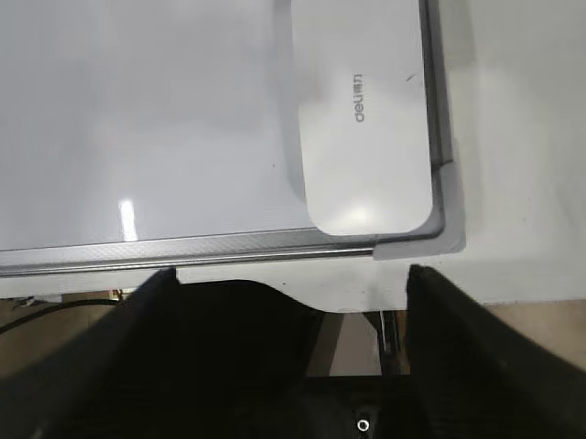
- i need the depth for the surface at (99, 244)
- 28.2 centimeters.
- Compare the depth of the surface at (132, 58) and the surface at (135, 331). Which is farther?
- The surface at (132, 58).
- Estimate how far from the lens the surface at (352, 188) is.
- 22.2 centimeters.
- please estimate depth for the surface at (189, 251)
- 27.1 centimeters.
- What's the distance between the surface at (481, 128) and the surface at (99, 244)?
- 23.6 centimeters.
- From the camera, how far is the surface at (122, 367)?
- 8.4 centimeters.
